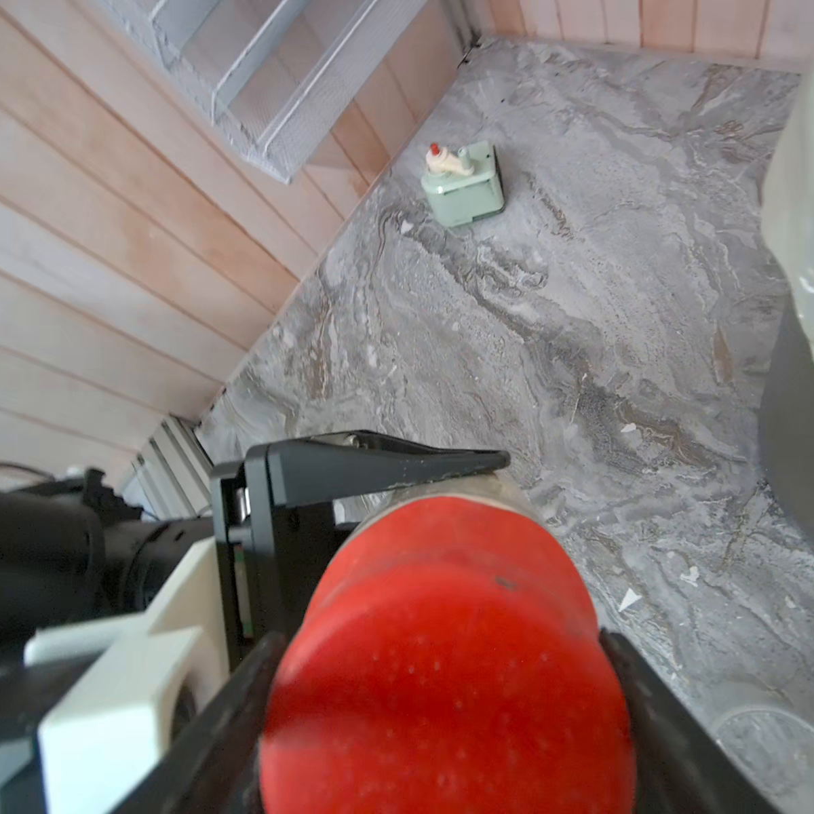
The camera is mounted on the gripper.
(1) How far away is the red lid from the hand's fingertips in cm?
Solution: approx. 2.8 cm
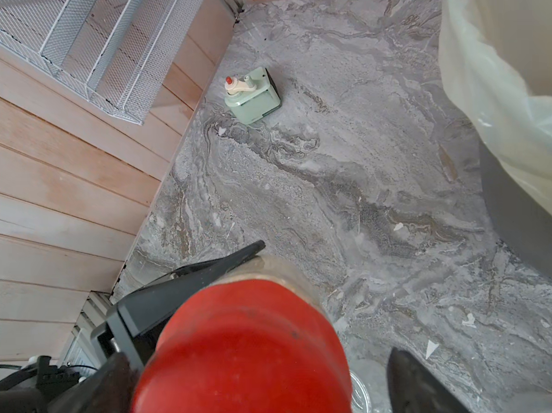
(2) How far away is the red lid located at (240, 381) from the hand's fingertips in cm?
Solution: approx. 2.6 cm
